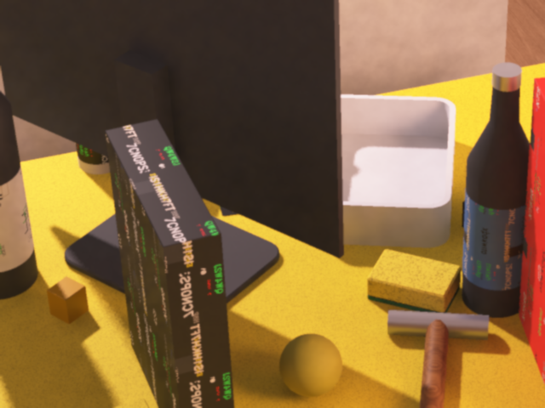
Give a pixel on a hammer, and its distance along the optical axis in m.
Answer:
(436,344), 1.706 m

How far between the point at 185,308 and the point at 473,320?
0.394m

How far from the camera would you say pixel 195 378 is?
1.536 m

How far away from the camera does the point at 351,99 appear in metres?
2.057

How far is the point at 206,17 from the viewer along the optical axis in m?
1.635

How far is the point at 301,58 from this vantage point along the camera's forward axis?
1575 millimetres

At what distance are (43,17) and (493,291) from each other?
1.954ft

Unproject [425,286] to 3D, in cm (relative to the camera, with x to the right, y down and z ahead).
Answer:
(17.1, 9.3, 177.7)

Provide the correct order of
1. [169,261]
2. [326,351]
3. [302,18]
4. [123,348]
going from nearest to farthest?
[169,261], [302,18], [326,351], [123,348]

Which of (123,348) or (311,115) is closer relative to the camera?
(311,115)

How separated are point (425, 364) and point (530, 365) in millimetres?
117

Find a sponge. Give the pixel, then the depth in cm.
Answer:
(413, 282), 178.4 cm

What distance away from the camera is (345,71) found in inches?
93.13

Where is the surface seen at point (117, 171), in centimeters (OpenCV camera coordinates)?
(-15.5, -3.3, 158.2)

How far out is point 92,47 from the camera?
5.843 feet

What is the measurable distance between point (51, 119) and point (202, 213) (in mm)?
484

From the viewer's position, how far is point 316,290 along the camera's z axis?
72.07 inches

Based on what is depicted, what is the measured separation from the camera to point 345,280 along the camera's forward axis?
72.54 inches

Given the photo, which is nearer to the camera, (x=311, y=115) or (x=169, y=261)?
(x=169, y=261)
